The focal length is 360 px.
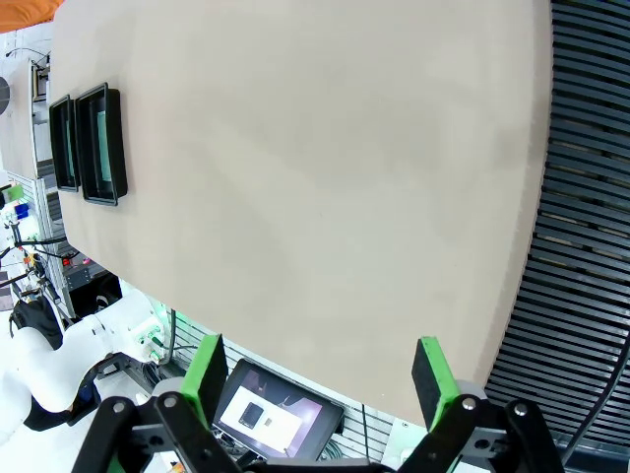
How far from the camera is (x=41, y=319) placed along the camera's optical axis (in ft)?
4.748

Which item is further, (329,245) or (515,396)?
(329,245)

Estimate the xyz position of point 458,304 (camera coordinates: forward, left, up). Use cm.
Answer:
(27.2, -11.8, -4.8)

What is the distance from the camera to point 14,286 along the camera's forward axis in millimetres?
1964

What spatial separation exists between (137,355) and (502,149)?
915mm

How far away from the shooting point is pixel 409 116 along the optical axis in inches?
9.71

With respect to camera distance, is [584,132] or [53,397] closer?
[584,132]

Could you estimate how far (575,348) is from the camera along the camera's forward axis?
0.204 metres

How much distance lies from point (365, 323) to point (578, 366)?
198 millimetres

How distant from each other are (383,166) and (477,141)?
78 mm

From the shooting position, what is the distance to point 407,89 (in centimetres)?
24.0

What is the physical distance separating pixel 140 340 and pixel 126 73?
2.108ft

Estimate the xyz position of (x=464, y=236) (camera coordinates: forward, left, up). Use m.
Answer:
(0.253, -0.114, 0.008)

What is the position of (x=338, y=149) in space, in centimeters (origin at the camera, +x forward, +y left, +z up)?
(28.7, -2.0, 8.1)

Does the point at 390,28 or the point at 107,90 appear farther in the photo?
the point at 107,90

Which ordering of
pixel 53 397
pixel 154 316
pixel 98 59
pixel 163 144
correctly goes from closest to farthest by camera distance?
1. pixel 163 144
2. pixel 98 59
3. pixel 53 397
4. pixel 154 316

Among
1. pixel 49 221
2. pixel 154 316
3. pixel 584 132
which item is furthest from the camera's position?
pixel 49 221

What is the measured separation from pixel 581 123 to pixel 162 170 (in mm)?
451

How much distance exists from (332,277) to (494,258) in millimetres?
151

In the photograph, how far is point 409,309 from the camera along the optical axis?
29.8 centimetres

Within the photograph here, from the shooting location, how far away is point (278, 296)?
380 mm

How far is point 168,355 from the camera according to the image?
2.562 ft

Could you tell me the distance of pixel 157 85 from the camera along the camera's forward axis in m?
0.386
